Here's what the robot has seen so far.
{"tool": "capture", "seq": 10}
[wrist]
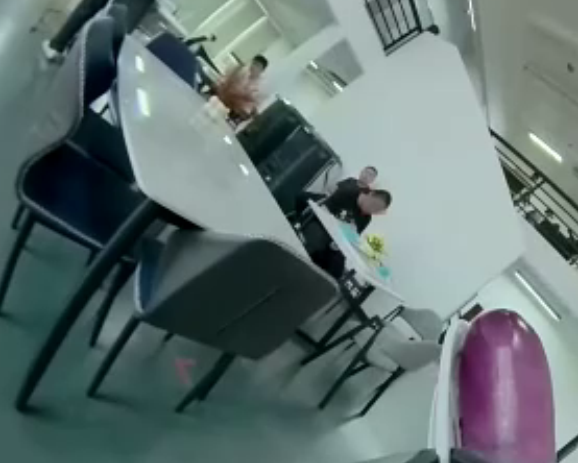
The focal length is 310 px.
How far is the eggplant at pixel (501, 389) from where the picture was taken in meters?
0.10 metres

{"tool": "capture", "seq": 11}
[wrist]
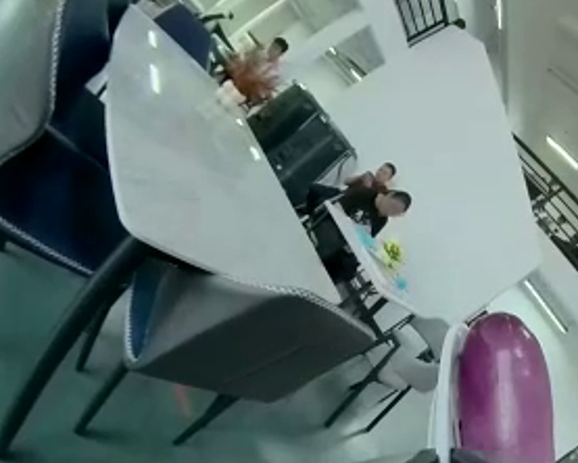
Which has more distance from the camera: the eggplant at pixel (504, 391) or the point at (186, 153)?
the point at (186, 153)

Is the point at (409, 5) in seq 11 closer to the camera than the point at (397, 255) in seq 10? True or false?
false

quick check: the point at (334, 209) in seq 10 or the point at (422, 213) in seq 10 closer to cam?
the point at (334, 209) in seq 10

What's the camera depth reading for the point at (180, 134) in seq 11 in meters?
0.80 metres

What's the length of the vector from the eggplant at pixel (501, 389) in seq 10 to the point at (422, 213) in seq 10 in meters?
3.87 metres

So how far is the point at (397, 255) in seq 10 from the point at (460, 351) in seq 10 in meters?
3.71 metres

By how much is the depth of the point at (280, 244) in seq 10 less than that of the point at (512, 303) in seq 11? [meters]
3.64 metres

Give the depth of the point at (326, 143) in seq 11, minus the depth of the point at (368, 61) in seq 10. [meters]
-1.24 metres

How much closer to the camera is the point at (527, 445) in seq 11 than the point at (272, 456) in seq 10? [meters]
1.21 metres

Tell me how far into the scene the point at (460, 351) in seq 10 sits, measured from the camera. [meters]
0.13 metres

